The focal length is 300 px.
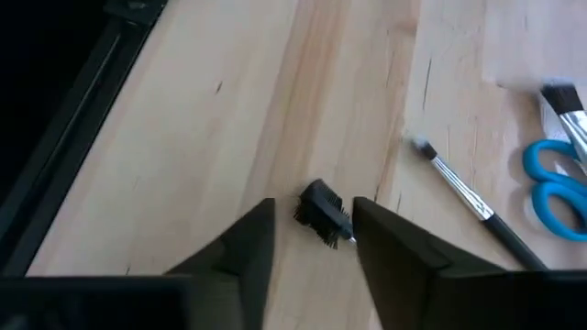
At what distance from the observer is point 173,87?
148 mm

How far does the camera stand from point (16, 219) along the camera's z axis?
12.1 centimetres

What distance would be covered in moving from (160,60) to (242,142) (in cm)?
5.9

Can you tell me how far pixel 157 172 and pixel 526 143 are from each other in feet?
0.670

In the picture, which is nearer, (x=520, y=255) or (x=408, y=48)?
(x=520, y=255)

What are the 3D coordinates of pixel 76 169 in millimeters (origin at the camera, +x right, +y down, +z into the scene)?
(-94, 2, 130)

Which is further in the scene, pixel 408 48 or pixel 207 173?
pixel 408 48

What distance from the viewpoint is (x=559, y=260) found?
0.159 metres

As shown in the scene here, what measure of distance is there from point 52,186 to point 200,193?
0.061 meters

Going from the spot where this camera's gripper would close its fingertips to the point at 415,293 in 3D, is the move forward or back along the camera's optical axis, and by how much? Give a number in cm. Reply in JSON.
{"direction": "back", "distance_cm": 3.9}

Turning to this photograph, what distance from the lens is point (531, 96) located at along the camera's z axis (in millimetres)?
186

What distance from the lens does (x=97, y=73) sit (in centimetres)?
14.2

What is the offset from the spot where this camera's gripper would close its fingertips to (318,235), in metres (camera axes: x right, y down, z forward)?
(0.001, 0.014, 0.030)

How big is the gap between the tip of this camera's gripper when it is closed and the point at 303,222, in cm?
3.1

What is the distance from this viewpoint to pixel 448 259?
6.5 cm

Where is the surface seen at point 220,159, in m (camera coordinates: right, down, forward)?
(-0.034, -0.002, 0.142)

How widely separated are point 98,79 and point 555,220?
0.240 metres

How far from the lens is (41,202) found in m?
0.124

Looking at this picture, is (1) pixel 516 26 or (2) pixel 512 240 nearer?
(2) pixel 512 240

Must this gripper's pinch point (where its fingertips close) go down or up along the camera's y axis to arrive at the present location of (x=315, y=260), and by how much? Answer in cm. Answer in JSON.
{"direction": "down", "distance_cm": 2.6}

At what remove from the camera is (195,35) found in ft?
0.516

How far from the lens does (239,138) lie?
0.147 meters

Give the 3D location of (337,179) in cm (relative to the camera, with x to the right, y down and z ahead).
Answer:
(2.2, 0.8, 15.0)

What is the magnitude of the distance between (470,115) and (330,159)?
91 millimetres

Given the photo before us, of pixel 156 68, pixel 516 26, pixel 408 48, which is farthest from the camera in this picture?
pixel 516 26

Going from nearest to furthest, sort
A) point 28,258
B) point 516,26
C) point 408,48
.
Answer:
point 28,258 < point 408,48 < point 516,26

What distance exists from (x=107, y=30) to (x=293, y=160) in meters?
0.113
